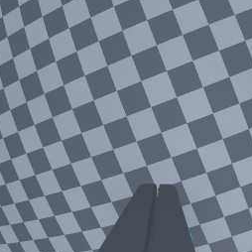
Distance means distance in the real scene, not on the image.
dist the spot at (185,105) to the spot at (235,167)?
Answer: 1.9 inches
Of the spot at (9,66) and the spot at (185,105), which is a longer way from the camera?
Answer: The spot at (9,66), by depth.
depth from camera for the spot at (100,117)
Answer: The spot at (100,117) sits about 7.3 inches away.
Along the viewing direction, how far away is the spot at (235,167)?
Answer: That's 6.6 inches.
